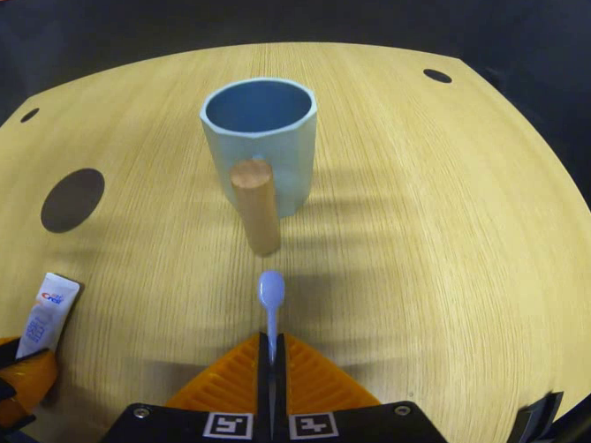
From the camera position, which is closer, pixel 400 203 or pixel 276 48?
pixel 400 203

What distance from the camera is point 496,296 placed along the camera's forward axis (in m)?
0.182

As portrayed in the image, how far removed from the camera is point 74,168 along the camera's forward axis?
10.19 inches

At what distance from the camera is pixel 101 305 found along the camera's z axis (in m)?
0.176

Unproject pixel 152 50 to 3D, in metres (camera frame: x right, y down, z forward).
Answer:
(-0.277, -0.392, 0.416)

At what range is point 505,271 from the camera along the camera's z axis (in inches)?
7.62

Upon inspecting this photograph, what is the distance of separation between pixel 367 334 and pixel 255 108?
19.8 cm

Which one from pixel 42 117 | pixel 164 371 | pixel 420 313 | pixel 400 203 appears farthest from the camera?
pixel 42 117

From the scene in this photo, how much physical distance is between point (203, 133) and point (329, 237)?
0.189m

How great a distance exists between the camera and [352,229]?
21.8 centimetres

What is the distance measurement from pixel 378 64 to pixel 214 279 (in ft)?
1.437

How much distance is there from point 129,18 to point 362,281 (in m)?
0.607

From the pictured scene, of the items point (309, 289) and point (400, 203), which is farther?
point (400, 203)

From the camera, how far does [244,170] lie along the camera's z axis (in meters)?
0.133

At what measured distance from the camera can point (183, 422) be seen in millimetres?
60

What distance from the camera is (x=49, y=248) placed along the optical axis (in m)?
0.200

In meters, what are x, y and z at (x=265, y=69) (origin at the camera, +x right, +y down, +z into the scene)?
(-0.040, -0.262, 0.372)

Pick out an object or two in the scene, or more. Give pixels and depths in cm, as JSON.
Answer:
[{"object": "cup", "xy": [259, 134], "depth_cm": 14.7}, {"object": "toothbrush", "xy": [271, 293], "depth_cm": 14.3}]
